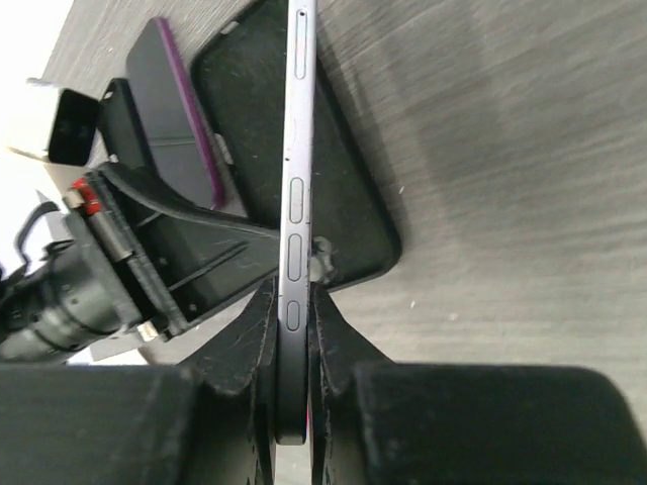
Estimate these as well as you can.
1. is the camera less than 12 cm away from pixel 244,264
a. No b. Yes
a. No
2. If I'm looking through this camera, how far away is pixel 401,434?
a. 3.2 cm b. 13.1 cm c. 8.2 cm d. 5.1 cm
a. 3.2 cm
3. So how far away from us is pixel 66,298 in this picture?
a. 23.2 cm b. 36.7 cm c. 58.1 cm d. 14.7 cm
a. 23.2 cm
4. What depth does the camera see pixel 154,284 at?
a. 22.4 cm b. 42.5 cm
a. 22.4 cm
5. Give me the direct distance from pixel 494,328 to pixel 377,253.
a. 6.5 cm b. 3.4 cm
a. 6.5 cm
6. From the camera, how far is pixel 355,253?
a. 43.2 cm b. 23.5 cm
b. 23.5 cm
